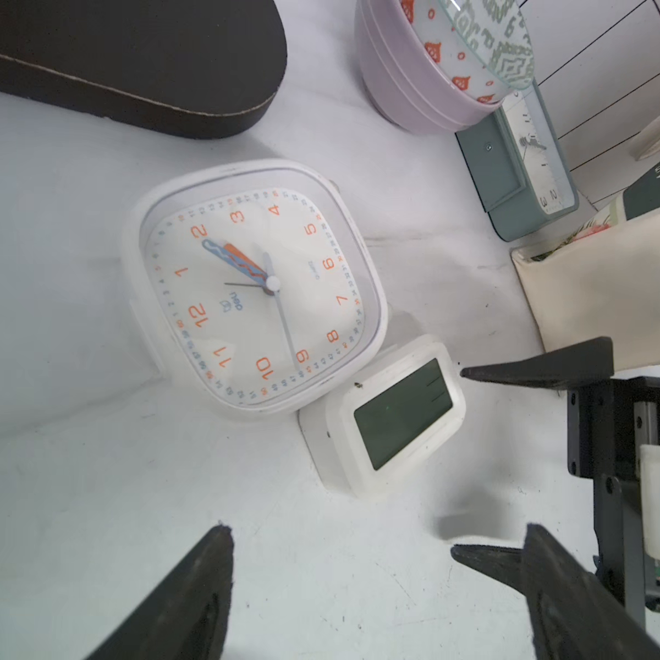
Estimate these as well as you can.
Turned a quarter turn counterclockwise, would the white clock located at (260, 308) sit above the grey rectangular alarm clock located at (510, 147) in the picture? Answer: No.
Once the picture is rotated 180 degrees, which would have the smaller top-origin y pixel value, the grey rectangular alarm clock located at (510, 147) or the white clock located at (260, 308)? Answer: The white clock.
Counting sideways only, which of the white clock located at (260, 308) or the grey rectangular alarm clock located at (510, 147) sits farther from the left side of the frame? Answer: The grey rectangular alarm clock.
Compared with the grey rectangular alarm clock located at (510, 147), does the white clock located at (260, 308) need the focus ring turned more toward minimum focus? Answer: Yes.
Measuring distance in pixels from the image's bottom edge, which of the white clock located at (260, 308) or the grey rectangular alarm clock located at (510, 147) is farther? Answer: The grey rectangular alarm clock.
